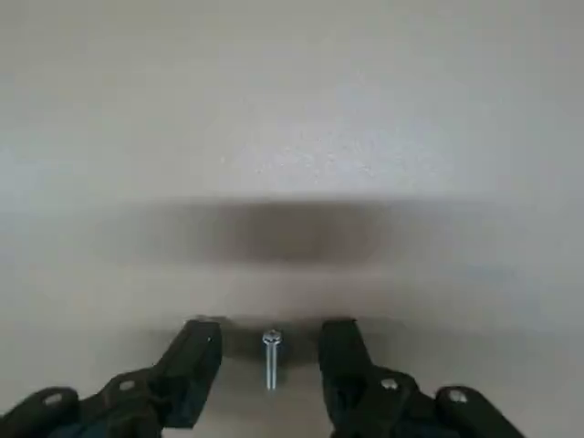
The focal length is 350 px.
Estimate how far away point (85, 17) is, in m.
0.159
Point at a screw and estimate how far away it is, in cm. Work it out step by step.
Pixel: (271, 364)
Endpoints: (271, 329), (271, 390)
Apparent size = 390 − 329 = 61 px
Actual size ≈ 3.0 cm
Distance from the camera = focal length × actual size ÷ apparent size = 350 × 3.0 ÷ 61 = 17.2 cm
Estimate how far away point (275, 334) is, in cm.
16.3
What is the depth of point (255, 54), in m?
0.155
